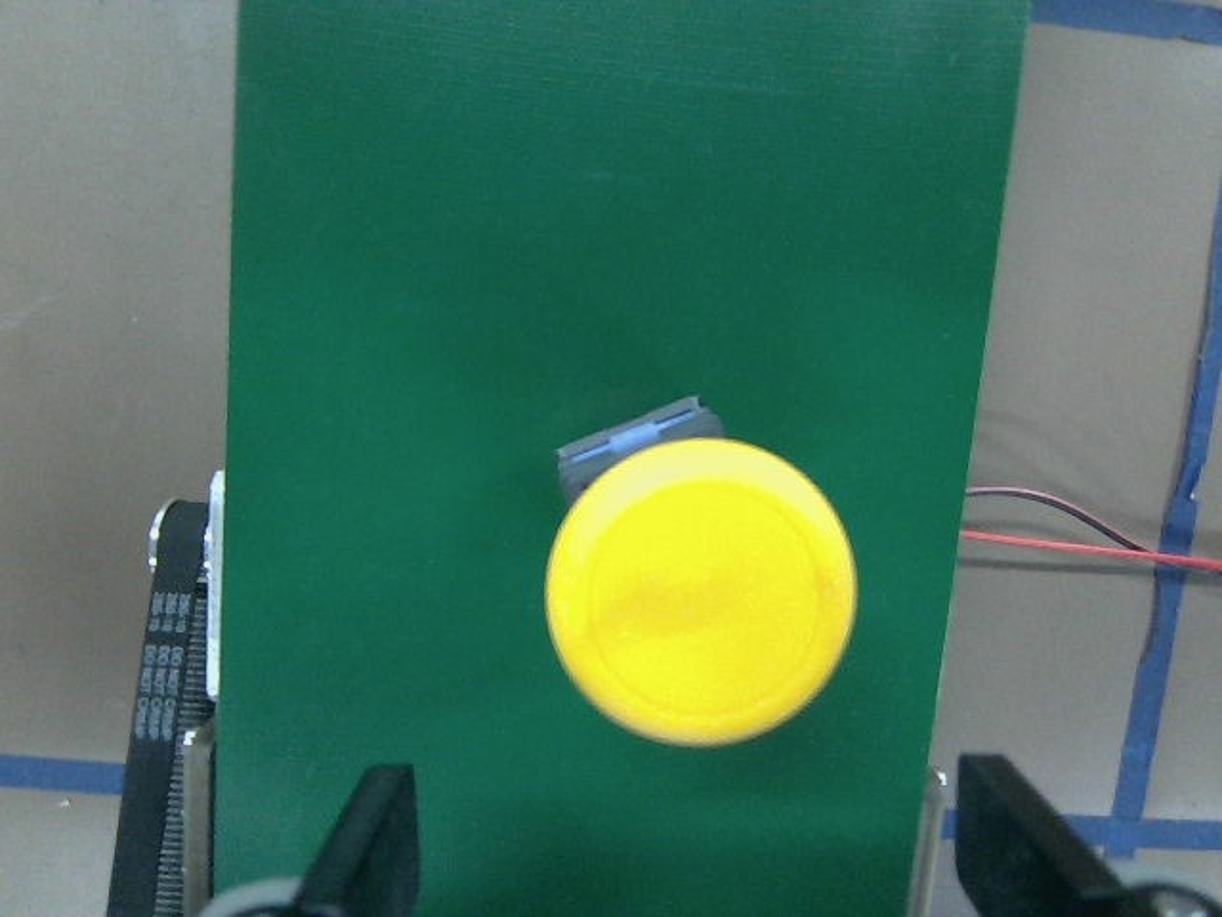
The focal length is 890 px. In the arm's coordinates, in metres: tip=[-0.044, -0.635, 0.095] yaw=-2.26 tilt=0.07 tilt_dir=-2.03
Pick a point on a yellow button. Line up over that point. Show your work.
Yellow button: at (699, 591)
Spot straight below the gripper: (663, 722)
Gap right in the picture ≈ 0.002 m
Gap up in the picture ≈ 0.039 m
Picture right, in the arm's axes = (cos(yaw), sin(yaw)) = (cos(-2.26), sin(-2.26)) = (-0.636, -0.772)
Picture up, in the arm's axes = (-sin(yaw), cos(yaw)) = (0.772, -0.636)
Move = gap right × picture right + gap up × picture up = 0.002 × (-0.636, -0.772) + 0.039 × (0.772, -0.636) = (0.029, -0.026) m
Target = tip + move = (-0.044, -0.635) + (0.029, -0.026) = (-0.015, -0.661) m
Distance to move = √(0.029² + (-0.026)²) = 0.039 m
Already lined up (within 0.02 m)? 0.039 ≥ 0.02, so no
